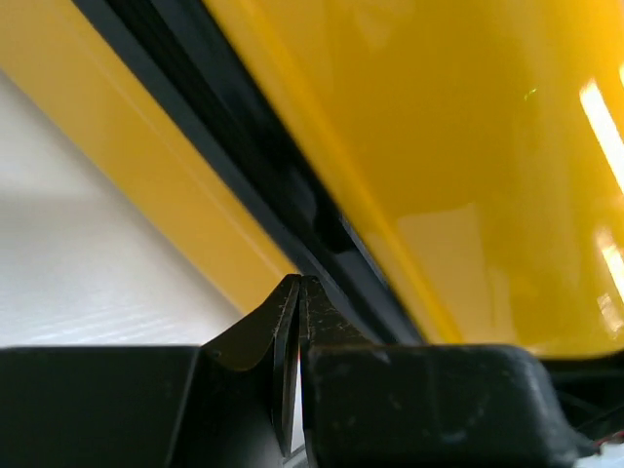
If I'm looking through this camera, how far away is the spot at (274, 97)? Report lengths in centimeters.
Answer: 11.9 cm.
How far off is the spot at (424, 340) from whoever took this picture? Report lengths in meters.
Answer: 0.169 m.
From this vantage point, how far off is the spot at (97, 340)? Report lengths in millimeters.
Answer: 197 mm.
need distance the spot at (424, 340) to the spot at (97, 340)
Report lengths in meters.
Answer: 0.165 m.
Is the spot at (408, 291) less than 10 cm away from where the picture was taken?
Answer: No.
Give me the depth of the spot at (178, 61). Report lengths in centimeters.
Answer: 12.0 cm.
